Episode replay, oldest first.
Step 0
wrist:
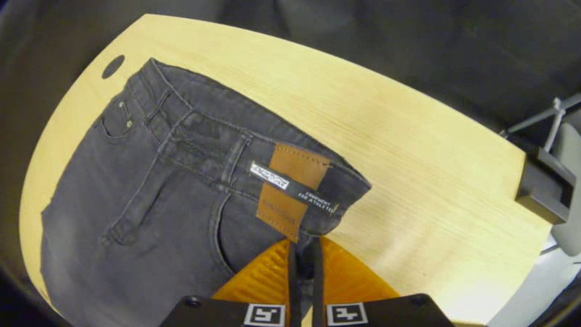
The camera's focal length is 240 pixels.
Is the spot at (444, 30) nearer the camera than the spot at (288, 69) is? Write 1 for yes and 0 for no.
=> 0
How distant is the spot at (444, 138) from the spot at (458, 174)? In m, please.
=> 0.040 meters
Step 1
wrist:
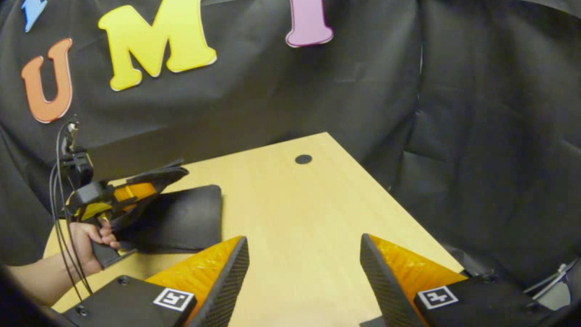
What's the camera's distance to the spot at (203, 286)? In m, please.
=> 0.090 meters
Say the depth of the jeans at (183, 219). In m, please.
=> 0.499 meters
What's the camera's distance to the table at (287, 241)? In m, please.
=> 0.465 meters
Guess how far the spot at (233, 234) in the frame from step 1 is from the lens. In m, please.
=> 0.495 meters
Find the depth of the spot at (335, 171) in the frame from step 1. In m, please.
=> 0.650 meters
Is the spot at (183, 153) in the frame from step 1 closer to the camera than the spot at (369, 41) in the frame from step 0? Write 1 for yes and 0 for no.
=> 0
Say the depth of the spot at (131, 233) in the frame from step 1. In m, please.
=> 0.456 meters
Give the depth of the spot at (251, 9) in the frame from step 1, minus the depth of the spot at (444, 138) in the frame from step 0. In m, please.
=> 0.355 meters
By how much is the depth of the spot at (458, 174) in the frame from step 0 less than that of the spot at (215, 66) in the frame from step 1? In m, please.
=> 0.436 meters
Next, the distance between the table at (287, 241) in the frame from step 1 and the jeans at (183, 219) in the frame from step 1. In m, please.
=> 0.254 meters
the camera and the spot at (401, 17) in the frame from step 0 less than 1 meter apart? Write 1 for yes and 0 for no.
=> 1
